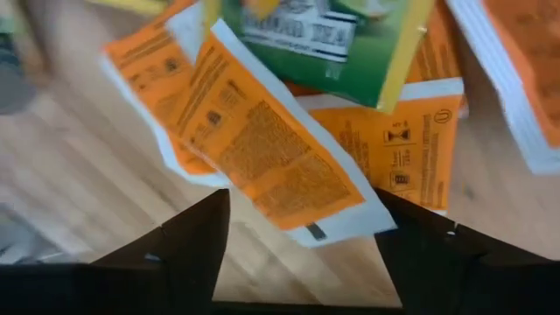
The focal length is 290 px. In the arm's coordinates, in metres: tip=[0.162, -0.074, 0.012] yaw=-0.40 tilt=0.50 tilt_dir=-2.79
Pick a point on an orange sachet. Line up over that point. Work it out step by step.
Orange sachet: at (272, 157)
Going straight down, the gripper lands at: (321, 168)
Gap right in the image: about -0.007 m
Gap up in the image: about 0.033 m
Image right, in the arm's axes = (cos(yaw), sin(yaw)) = (cos(-0.40), sin(-0.40)) = (0.921, -0.389)
Image up, in the arm's axes = (-sin(yaw), cos(yaw)) = (0.389, 0.921)
Move = gap right * image right + gap up * image up = -0.007 * (0.921, -0.389) + 0.033 * (0.389, 0.921) = (0.006, 0.033) m
New position = tip + move = (0.162, -0.074) + (0.006, 0.033) = (0.168, -0.041) m
Length of the move = sqrt(0.006^2 + 0.033^2) = 0.034 m
Lined up before moving (within 0.02 m)? 0.034 >= 0.02, so no
